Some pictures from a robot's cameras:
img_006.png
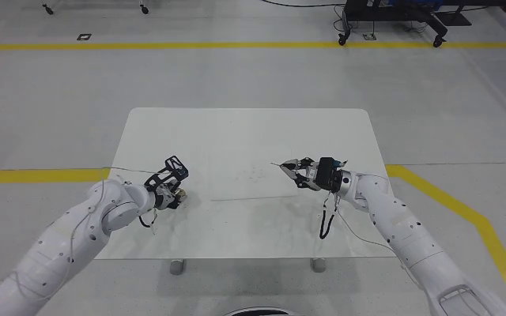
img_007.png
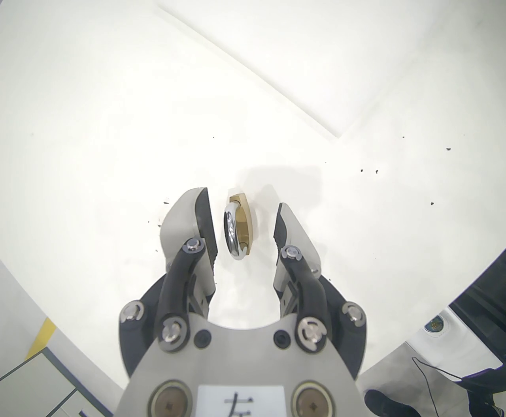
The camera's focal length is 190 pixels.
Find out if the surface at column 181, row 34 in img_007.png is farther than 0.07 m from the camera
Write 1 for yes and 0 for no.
1
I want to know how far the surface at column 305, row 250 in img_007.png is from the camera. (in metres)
0.093 m
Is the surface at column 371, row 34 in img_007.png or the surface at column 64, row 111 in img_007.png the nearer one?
the surface at column 371, row 34 in img_007.png
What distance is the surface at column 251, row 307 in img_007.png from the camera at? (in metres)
0.181 m
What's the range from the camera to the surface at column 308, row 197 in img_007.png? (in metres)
0.162 m
